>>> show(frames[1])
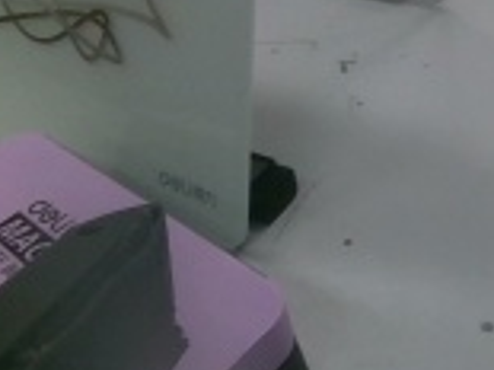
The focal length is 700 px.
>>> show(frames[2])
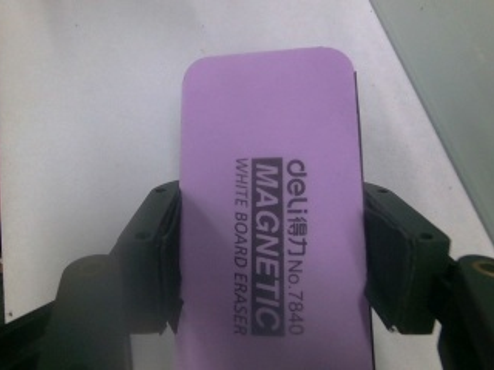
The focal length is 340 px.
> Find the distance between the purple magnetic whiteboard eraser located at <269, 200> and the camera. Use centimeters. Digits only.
8.0
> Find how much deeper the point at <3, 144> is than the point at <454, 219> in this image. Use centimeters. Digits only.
2.3
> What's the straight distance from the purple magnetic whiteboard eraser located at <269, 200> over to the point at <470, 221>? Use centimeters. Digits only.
9.3
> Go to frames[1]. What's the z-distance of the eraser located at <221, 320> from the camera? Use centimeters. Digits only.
14.5
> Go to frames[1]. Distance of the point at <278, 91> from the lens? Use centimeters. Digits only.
25.1
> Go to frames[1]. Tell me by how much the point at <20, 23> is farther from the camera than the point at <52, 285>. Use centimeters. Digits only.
15.2
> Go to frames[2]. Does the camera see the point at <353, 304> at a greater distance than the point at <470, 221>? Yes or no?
No
